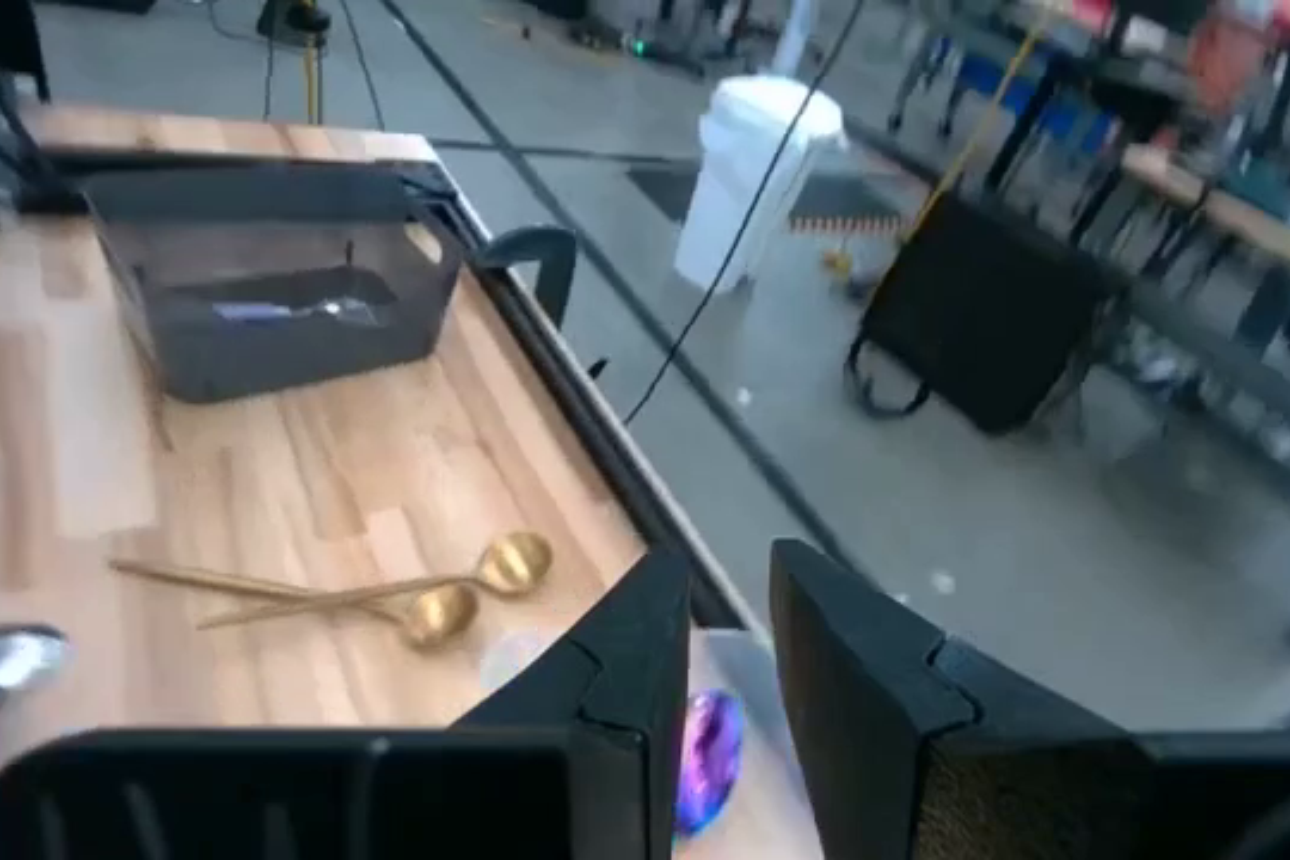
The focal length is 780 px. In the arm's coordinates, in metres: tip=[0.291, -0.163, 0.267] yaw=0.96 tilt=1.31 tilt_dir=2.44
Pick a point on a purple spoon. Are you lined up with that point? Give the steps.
Purple spoon: at (710, 741)
Spot straight below the gripper: below the image
Gap right in the image ≈ 0.084 m
Gap up in the image ≈ 0.122 m
Image right, in the arm's axes = (cos(yaw), sin(yaw)) = (cos(0.96), sin(0.96)) = (0.574, 0.819)
Image up, in the arm's axes = (-sin(yaw), cos(yaw)) = (-0.819, 0.574)
Move = gap right * image right + gap up * image up = 0.084 * (0.574, 0.819) + 0.122 * (-0.819, 0.574) = (-0.052, 0.139) m
Goal = tip + move = (0.291, -0.163) + (-0.052, 0.139) = (0.239, -0.024) m
Distance to move = sqrt((-0.052)^2 + 0.139^2) = 0.148 m
Lined up (within 0.02 m)? 0.148 >= 0.02, so no
